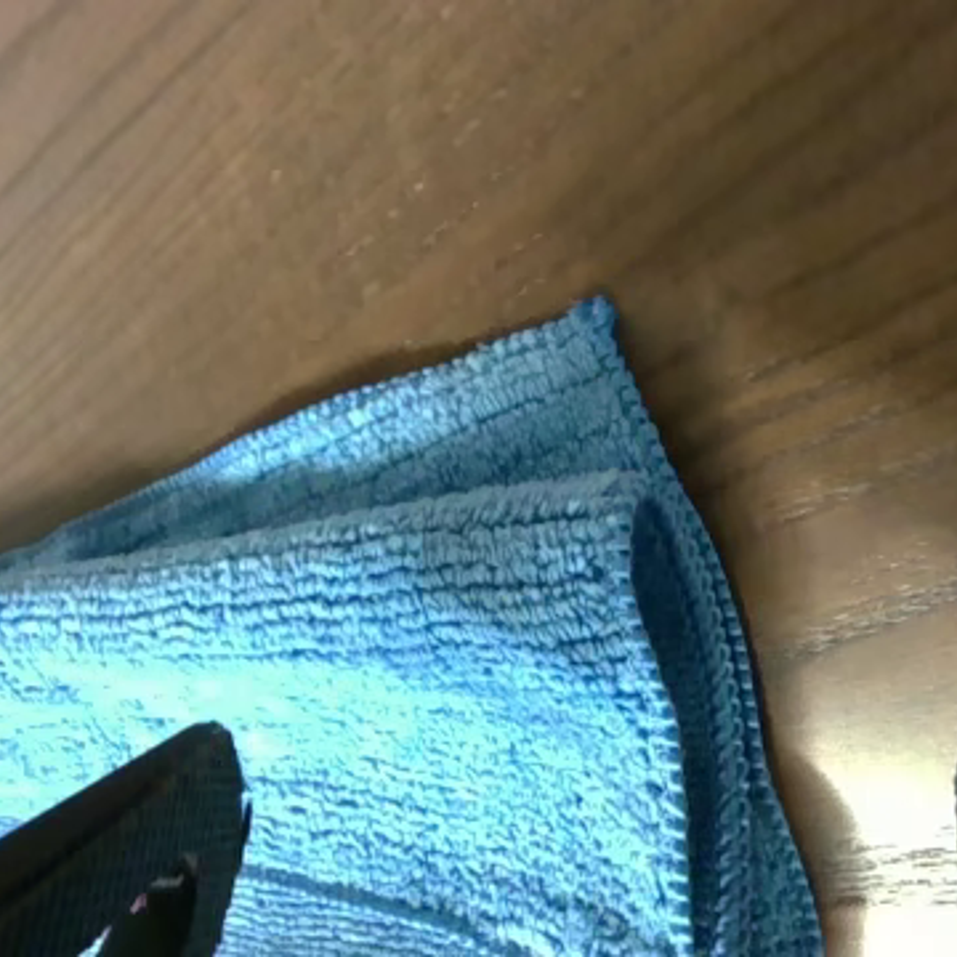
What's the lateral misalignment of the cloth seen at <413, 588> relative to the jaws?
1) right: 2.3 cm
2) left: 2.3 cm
2)
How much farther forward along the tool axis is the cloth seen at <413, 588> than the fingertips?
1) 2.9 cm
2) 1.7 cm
1)
